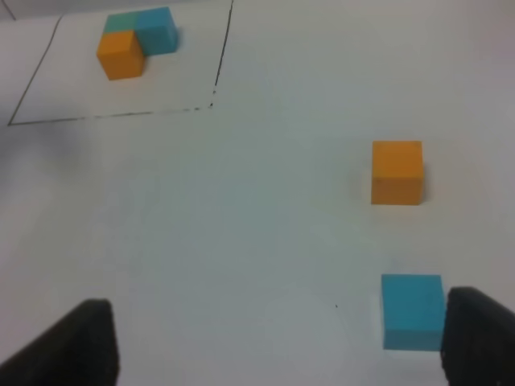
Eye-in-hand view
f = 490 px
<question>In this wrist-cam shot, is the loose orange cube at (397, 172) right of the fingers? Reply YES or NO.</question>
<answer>YES</answer>
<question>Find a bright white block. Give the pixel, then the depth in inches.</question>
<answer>I can't spot any bright white block.</answer>
